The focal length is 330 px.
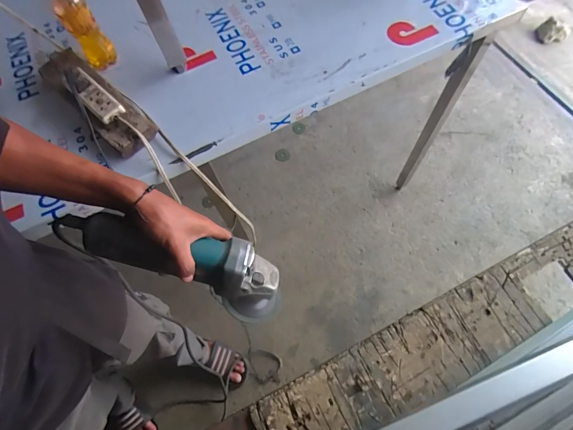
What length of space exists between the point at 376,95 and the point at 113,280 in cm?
157.0

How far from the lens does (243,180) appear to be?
1537mm

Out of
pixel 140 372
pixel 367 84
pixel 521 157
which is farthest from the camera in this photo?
pixel 521 157

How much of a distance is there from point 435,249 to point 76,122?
1.279 m

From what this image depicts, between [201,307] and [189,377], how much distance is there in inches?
9.96

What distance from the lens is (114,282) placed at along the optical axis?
0.586 metres

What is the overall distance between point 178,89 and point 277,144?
3.175ft

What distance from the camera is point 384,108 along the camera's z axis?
1.697 m

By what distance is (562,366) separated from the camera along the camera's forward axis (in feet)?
1.412

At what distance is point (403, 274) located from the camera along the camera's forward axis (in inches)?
50.77

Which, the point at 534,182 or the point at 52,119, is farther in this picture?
the point at 534,182

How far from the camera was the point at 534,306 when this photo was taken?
48.8 centimetres

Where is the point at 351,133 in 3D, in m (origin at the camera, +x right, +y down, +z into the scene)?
(0.323, -0.403, 1.624)

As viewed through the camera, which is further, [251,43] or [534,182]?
[534,182]

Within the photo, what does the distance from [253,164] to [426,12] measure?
1015 mm

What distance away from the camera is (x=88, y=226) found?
0.420 metres

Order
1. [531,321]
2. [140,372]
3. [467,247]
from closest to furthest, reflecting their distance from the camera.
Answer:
[531,321] → [140,372] → [467,247]

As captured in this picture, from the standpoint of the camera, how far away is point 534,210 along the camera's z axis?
1356 millimetres

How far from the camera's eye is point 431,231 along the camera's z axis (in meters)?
1.374

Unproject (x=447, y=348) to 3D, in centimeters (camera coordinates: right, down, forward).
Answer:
(23.2, 19.3, 47.1)

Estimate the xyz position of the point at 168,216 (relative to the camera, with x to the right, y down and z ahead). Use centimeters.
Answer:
(-14.9, 0.2, 41.3)

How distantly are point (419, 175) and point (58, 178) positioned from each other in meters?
1.359

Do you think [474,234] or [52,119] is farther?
[474,234]
